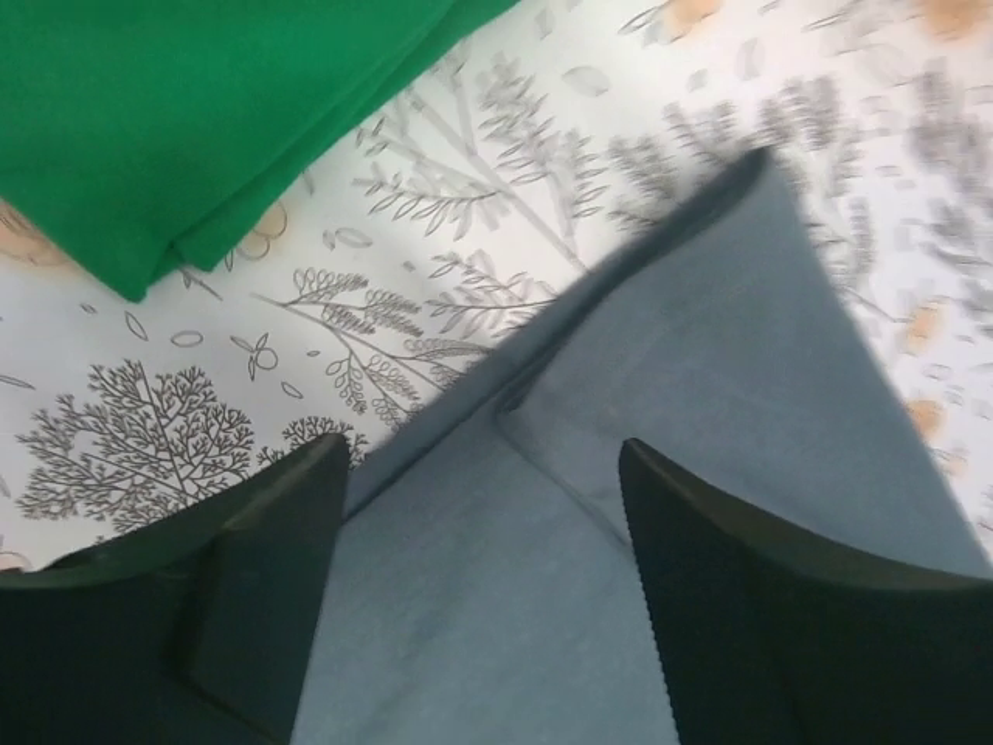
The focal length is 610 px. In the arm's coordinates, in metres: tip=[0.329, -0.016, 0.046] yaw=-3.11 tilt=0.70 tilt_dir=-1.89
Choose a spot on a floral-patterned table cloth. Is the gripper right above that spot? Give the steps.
Floral-patterned table cloth: at (570, 123)
Spot straight below the gripper: (451, 418)
Gap right in the image: about 0.034 m
Gap up in the image: about 0.082 m
Image right, in the arm's axes = (cos(yaw), sin(yaw)) = (cos(-3.11), sin(-3.11)) = (-1.000, -0.032)
Image up, in the arm's axes = (-sin(yaw), cos(yaw)) = (0.032, -1.000)
Move = gap right * image right + gap up * image up = 0.034 * (-1.000, -0.032) + 0.082 * (0.032, -1.000) = (-0.031, -0.083) m
New position = tip + move = (0.329, -0.016) + (-0.031, -0.083) = (0.298, -0.099) m
Length of the move = sqrt((-0.031)^2 + (-0.083)^2) = 0.089 m
Lined up (within 0.02 m)? 0.089 >= 0.02, so no
